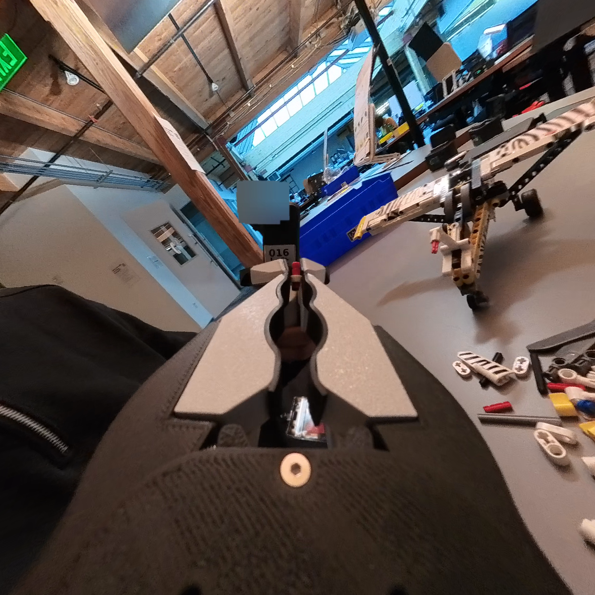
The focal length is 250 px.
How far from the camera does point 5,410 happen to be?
20.0cm

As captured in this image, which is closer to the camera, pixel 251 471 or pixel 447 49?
pixel 251 471

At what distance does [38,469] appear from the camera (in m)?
0.194

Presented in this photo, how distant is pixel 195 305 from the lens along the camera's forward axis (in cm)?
456.9

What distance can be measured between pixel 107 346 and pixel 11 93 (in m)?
4.206

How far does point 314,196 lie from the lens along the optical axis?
101.77 inches

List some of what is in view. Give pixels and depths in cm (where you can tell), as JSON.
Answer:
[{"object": "bin", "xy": [347, 212], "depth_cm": 61.4}, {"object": "white collar", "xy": [295, 276]}, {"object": "dark jacket", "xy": [64, 354], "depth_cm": 26.6}]

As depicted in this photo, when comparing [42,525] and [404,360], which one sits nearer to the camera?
[404,360]

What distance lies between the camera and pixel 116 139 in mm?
4086

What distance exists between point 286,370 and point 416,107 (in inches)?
222.33

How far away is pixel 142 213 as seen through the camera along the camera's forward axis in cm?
448.2

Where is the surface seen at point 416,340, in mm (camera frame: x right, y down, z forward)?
(124, 45, 259)

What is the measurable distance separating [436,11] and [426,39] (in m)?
4.597

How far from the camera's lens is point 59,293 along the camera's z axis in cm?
31.8

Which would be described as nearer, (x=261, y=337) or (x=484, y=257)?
(x=261, y=337)

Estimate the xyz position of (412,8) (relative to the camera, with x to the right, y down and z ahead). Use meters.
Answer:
(2.292, -5.747, 4.970)

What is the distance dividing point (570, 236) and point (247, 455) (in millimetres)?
355

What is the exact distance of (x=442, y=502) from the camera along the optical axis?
4.6cm
